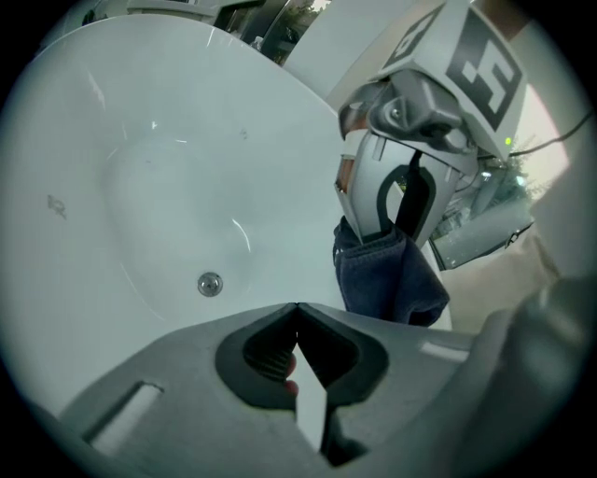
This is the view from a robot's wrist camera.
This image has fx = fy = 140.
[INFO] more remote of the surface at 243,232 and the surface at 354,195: The surface at 243,232.
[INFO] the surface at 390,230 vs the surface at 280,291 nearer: The surface at 390,230.
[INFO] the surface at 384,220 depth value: 4.5 inches.
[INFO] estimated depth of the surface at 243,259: 15.7 inches.
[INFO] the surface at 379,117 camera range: 2.9 inches.
